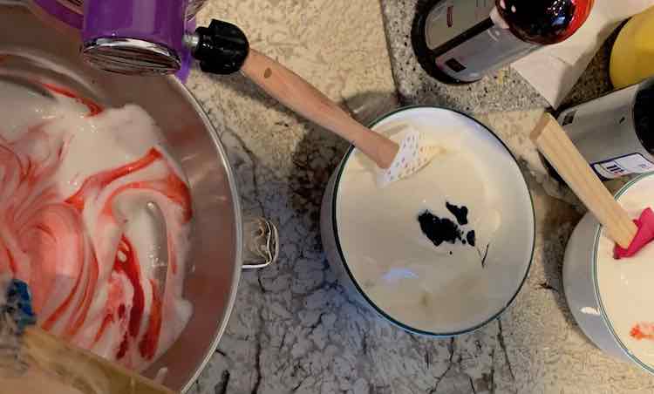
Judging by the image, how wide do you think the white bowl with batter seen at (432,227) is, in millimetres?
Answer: 158 mm.
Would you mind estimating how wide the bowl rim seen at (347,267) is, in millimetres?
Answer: 163 mm.
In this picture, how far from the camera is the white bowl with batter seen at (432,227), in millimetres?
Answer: 813 mm.
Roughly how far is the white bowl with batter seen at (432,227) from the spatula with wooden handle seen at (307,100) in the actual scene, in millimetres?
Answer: 160 mm.
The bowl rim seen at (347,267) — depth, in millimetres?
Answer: 747 mm.
